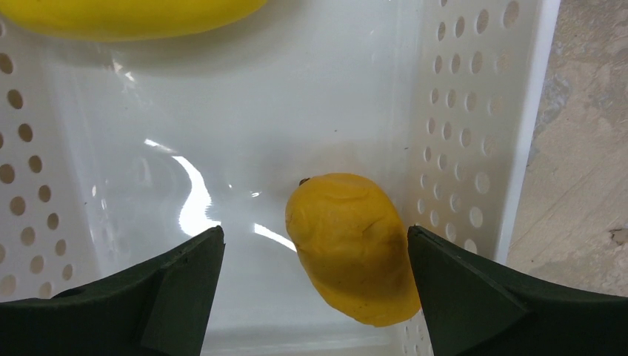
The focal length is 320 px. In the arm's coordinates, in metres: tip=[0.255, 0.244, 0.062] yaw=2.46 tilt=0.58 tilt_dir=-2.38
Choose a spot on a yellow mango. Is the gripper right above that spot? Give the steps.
Yellow mango: pixel (345, 228)
Going straight down, the gripper lands at: (315, 239)
Gap right in the picture ≈ 0.013 m
Gap up in the picture ≈ 0.006 m
Picture right, in the arm's axes = (cos(yaw), sin(yaw)) = (cos(2.46), sin(2.46)) = (-0.777, 0.630)
Picture up, in the arm's axes = (-sin(yaw), cos(yaw)) = (-0.630, -0.777)
Move = gap right · picture right + gap up · picture up = 0.013 · (-0.777, 0.630) + 0.006 · (-0.630, -0.777) = (-0.014, 0.004) m
Target = tip + move = (0.255, 0.244) + (-0.014, 0.004) = (0.241, 0.248) m
Distance to move = √((-0.014)² + 0.004²) = 0.015 m
Lined up (within 0.02 m)? 0.015 < 0.02, so yes
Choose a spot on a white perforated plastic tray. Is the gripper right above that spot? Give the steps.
White perforated plastic tray: pixel (166, 136)
Going straight down, the gripper lands at: (315, 239)
Gap right in the picture ≈ -0.078 m
Gap up in the picture ≈ 0.042 m
Picture right, in the arm's axes = (cos(yaw), sin(yaw)) = (cos(2.46), sin(2.46)) = (-0.777, 0.630)
Picture up, in the arm's axes = (-sin(yaw), cos(yaw)) = (-0.630, -0.777)
Move = gap right · picture right + gap up · picture up = -0.078 · (-0.777, 0.630) + 0.042 · (-0.630, -0.777) = (0.034, -0.082) m
Target = tip + move = (0.255, 0.244) + (0.034, -0.082) = (0.289, 0.162) m
Distance to move = √(0.034² + (-0.082)²) = 0.089 m
Lined up (within 0.02 m)? 0.089 ≥ 0.02, so no
